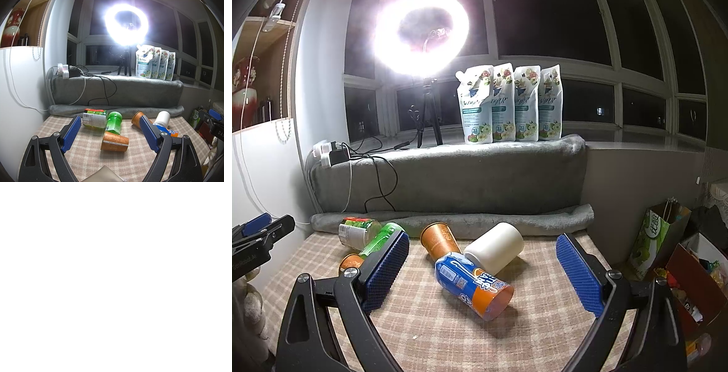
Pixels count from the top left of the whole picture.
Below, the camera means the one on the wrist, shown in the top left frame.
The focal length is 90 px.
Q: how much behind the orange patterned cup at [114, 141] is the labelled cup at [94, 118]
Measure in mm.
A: 88 millimeters
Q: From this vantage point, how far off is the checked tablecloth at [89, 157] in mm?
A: 218 millimeters
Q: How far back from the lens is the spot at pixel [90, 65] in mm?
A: 1132 millimeters
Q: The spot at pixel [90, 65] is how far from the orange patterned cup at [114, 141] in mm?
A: 1084 millimeters
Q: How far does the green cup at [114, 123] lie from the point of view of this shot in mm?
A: 309 millimeters
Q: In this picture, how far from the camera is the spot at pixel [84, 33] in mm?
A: 903 millimeters
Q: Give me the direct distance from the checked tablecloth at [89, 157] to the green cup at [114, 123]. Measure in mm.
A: 155 millimeters
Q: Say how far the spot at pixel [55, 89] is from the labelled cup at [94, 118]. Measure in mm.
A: 288 millimeters
